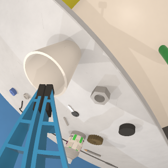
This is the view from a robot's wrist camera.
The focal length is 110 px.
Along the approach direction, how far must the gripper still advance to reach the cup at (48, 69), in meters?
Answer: Approx. 0.057 meters
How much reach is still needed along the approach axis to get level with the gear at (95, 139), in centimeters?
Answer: Approx. 1.2 centimeters
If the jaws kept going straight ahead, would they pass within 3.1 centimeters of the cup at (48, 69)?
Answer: Yes
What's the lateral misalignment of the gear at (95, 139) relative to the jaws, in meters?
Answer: Right 0.091 meters
